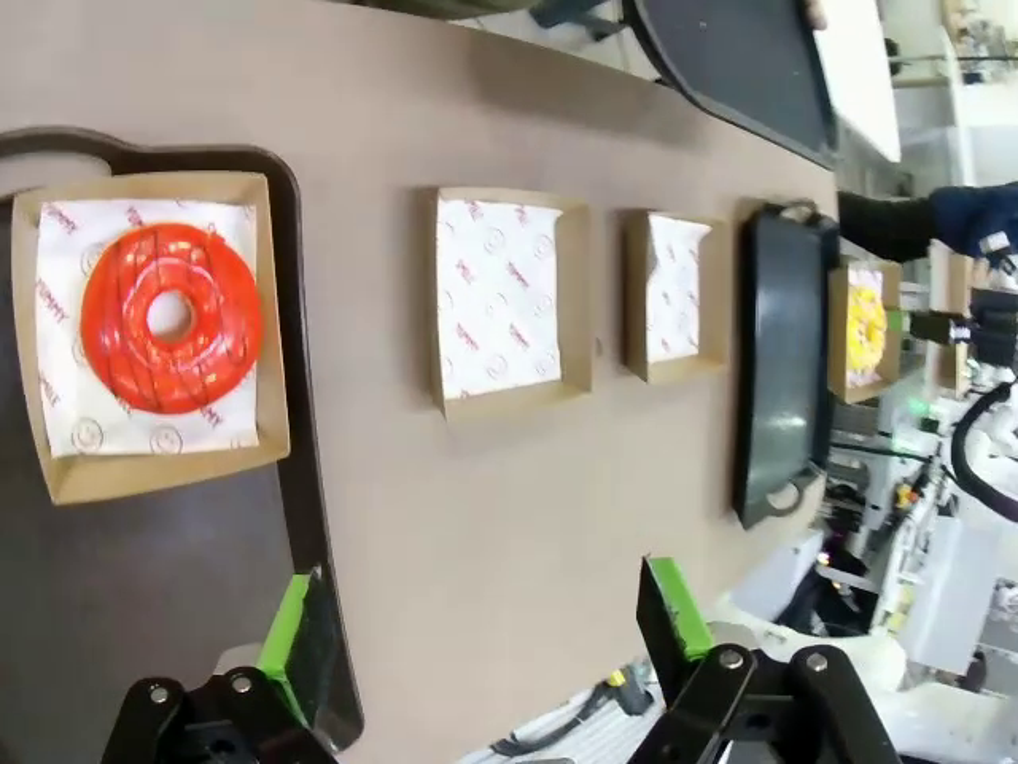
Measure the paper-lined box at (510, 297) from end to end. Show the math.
Physical size ≈ 15.3 cm
Endpoints: (508, 190), (513, 410)
Apparent size = sqrt((513 - 508)^2 + (410 - 190)^2) = 220 px
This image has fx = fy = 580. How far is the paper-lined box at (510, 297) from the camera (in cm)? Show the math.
Depth = focal length * physical size / apparent size = 580 * 15.3 / 220 = 40.3 cm
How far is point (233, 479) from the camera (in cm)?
29.8
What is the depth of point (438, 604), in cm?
40.5
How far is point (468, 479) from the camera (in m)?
0.406
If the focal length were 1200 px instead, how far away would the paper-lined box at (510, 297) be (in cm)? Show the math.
Depth = focal length * physical size / apparent size = 1200 * 15.3 / 220 = 83.5 cm
